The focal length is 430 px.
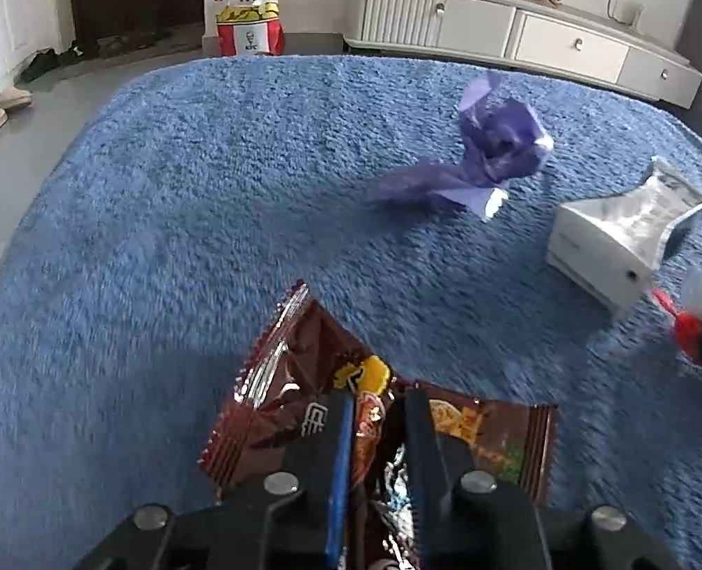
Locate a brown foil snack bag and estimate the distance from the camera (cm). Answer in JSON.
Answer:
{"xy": [505, 432], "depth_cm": 12.2}

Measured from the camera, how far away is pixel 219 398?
0.140 m

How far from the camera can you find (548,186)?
24.1cm

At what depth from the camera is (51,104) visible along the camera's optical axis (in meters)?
1.365

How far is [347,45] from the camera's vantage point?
1.514 meters

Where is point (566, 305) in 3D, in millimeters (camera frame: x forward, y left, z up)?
(177, -98, -9)

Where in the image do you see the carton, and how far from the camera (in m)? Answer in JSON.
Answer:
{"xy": [615, 245], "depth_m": 0.154}

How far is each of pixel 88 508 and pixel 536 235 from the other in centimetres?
23.3

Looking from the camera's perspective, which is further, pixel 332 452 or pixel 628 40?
pixel 628 40

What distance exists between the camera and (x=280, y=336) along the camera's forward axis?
0.132 m

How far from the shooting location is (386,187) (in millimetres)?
202

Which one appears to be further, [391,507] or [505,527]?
[391,507]

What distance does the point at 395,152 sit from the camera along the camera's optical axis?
0.246 metres

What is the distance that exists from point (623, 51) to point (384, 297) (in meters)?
2.003

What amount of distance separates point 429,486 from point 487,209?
0.441ft

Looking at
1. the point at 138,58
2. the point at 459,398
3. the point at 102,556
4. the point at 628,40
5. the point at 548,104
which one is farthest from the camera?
the point at 138,58

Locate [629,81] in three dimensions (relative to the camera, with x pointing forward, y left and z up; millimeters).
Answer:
(1522, -1281, 964)

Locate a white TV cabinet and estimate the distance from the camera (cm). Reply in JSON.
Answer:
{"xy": [512, 28], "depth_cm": 137.3}

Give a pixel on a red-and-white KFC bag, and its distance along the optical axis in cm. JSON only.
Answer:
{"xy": [246, 15], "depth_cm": 134.0}

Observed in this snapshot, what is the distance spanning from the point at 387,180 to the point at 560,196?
0.372 feet

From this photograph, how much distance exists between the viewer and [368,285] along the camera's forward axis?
0.178m
